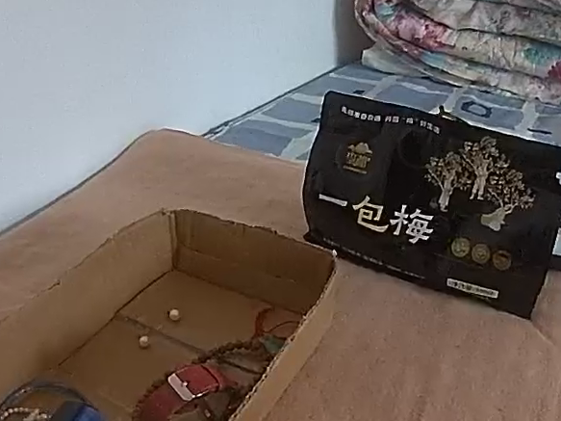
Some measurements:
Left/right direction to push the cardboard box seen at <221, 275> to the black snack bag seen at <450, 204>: right.
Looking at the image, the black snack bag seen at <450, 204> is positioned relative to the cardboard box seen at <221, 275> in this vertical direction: up.
